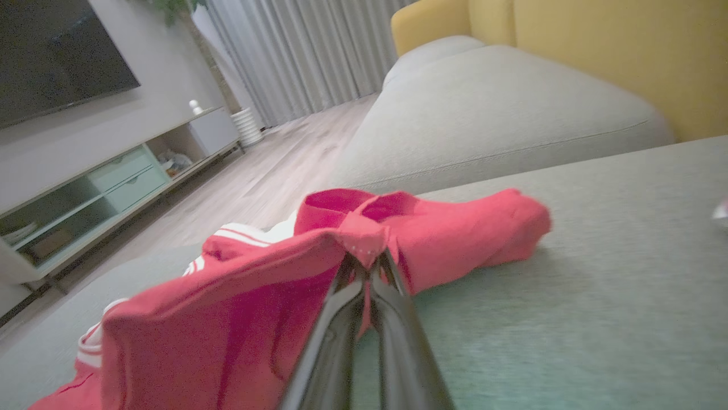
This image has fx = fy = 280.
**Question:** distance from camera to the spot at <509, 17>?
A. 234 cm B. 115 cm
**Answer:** B. 115 cm

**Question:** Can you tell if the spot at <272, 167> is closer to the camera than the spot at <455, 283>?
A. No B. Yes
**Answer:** A. No

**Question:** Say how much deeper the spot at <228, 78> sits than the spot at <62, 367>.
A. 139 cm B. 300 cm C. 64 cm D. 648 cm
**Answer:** B. 300 cm

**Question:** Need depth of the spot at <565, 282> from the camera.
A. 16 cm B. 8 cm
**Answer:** A. 16 cm

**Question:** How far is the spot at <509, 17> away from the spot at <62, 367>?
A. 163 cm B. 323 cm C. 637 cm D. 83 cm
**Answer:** A. 163 cm

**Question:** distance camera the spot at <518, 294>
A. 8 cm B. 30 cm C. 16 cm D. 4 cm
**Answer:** C. 16 cm

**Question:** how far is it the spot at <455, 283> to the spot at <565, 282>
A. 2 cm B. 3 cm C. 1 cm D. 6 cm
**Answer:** D. 6 cm

